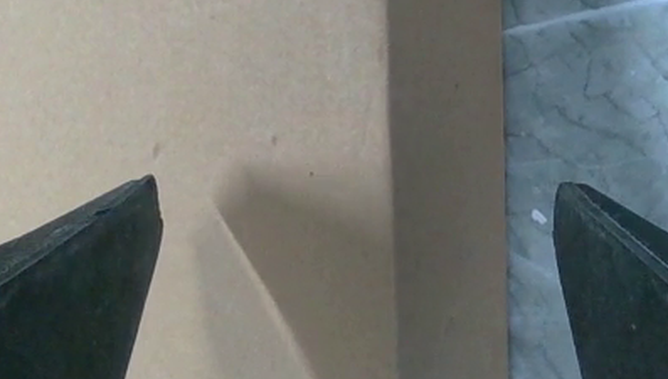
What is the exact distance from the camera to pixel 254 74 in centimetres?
15.3

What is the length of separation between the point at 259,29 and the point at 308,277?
0.052 meters

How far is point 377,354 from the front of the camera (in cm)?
15.0

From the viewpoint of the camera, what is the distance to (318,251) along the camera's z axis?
0.153m

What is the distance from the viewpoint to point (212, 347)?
17.3 cm

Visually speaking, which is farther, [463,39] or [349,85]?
[463,39]

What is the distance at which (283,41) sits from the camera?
14.7cm

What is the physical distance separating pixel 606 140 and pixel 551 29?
1.22 inches

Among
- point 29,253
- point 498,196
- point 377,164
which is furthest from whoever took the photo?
point 498,196

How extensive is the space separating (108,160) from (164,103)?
24 mm

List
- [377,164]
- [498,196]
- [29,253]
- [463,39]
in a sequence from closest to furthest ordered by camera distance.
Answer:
[29,253] < [377,164] < [463,39] < [498,196]

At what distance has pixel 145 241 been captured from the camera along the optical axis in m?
0.144

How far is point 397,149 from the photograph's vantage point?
0.462 feet

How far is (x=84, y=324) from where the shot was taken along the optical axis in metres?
0.116

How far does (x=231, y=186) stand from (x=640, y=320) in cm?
9.2

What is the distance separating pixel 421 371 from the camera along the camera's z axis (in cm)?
15.6

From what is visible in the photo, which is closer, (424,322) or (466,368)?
(424,322)

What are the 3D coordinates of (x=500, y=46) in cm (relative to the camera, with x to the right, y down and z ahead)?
(4.3, -3.7, 18.2)

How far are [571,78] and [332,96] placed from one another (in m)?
0.069

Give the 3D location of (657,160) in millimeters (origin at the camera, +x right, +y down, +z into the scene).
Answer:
(78, -7, 171)

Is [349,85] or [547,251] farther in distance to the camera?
[547,251]

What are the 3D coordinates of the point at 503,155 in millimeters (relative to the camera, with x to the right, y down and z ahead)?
(45, -9, 190)
